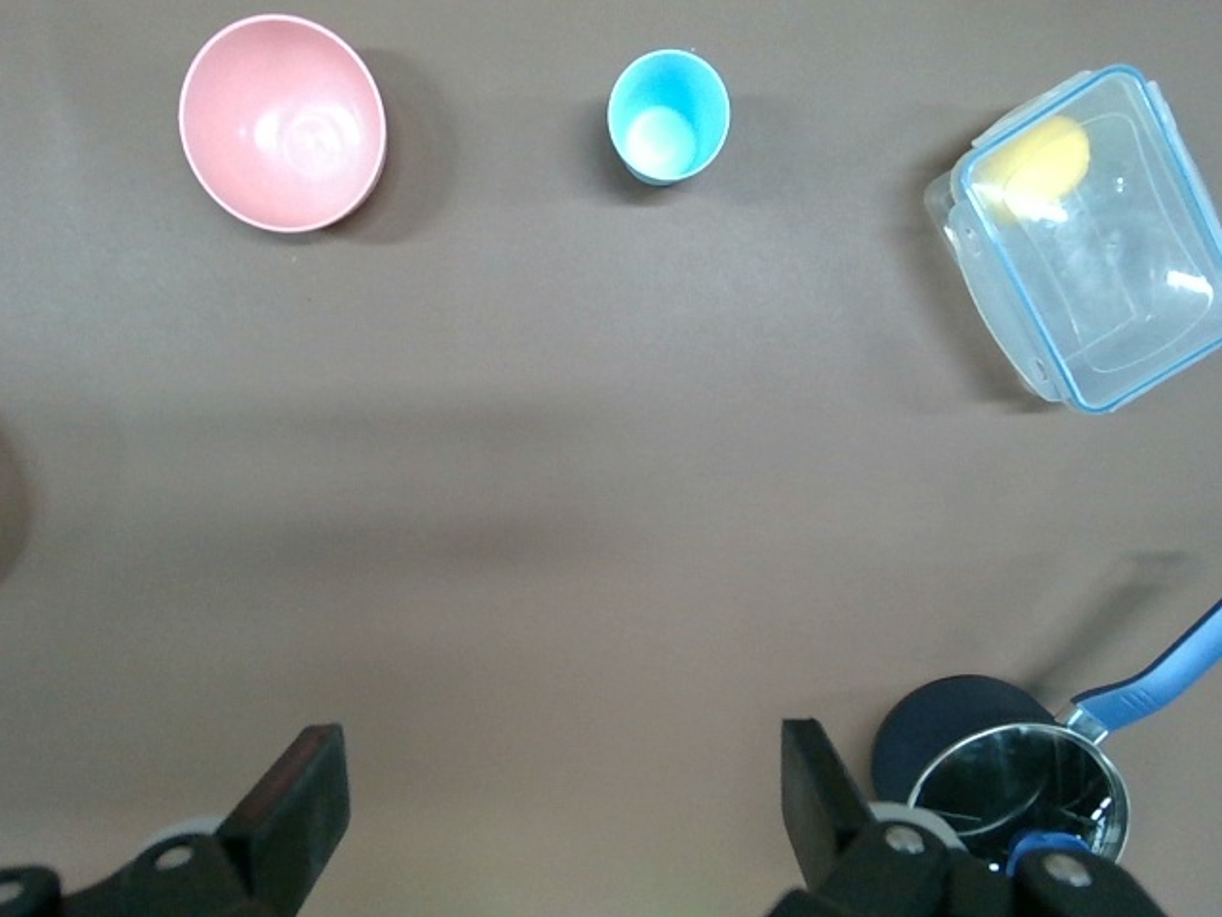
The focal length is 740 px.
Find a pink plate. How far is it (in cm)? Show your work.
Pixel: (281, 115)
Edge pixels: (180, 124), (384, 124)
Apparent size = 384 - 180 = 204 px
Actual size ~ 13.1 cm
Distance = focal length * actual size / apparent size = 740 * 13.1 / 204 = 47.5 cm
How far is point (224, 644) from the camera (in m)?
0.601
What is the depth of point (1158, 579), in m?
0.605
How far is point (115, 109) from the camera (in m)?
0.527
